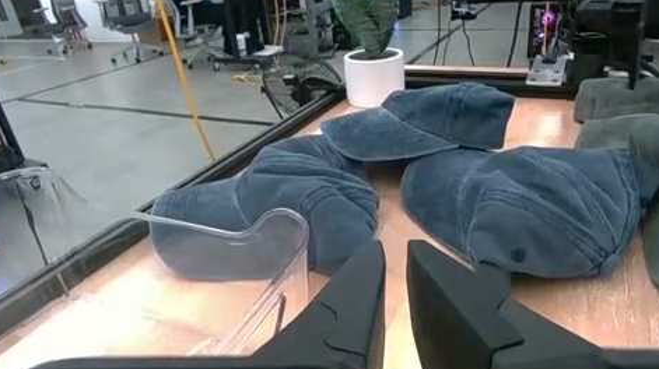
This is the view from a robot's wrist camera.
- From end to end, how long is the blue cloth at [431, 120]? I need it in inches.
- I'd guess 7.4 in.
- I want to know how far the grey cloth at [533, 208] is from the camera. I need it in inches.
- Depth: 12.0 in.
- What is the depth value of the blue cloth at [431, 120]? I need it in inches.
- Close to 17.9 in.
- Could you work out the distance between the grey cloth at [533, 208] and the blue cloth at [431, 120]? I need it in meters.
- I get 0.173 m.
